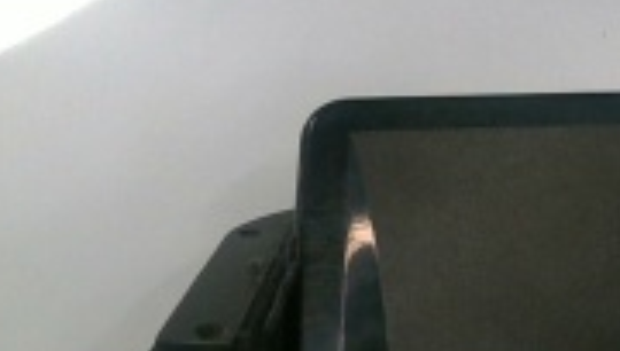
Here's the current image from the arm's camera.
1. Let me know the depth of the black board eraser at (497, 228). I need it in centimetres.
8.6 cm
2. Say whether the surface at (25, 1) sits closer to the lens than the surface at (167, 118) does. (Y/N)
N
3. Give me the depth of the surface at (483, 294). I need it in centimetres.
8.2 cm
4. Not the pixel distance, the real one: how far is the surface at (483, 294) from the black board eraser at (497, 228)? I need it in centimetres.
0.9 cm
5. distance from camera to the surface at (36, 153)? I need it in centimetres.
15.1 cm
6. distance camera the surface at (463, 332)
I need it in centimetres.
8.0 cm
